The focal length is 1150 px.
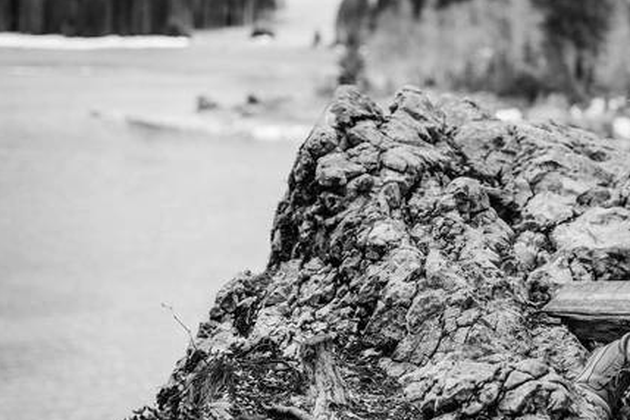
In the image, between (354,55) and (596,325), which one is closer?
(596,325)

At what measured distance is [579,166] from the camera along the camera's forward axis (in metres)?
6.21

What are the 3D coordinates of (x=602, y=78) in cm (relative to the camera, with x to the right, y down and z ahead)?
(1242, -564, 4880)

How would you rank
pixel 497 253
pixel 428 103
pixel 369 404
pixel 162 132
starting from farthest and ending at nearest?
pixel 162 132 > pixel 428 103 > pixel 497 253 > pixel 369 404

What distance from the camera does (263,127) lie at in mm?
43536

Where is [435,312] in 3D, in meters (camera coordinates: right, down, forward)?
(0.48, 0.41, 4.64)

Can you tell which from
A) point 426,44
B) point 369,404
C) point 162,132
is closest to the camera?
point 369,404

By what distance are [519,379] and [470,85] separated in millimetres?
42223

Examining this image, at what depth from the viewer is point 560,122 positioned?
282 inches

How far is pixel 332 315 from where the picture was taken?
4833 mm

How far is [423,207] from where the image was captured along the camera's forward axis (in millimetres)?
5347

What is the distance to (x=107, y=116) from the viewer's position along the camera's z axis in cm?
4789

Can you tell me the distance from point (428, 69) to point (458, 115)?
158 feet

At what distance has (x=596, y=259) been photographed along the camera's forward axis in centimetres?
530

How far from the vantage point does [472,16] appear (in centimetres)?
6217

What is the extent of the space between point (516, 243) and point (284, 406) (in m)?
1.99

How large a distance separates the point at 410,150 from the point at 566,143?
1277 mm

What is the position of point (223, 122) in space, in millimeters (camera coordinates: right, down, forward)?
(-3542, -3437, 45384)

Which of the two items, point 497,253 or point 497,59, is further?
point 497,59

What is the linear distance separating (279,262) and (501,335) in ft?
4.36

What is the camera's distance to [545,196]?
5923mm

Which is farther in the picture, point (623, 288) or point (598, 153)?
point (598, 153)

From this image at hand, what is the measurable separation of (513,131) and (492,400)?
109 inches
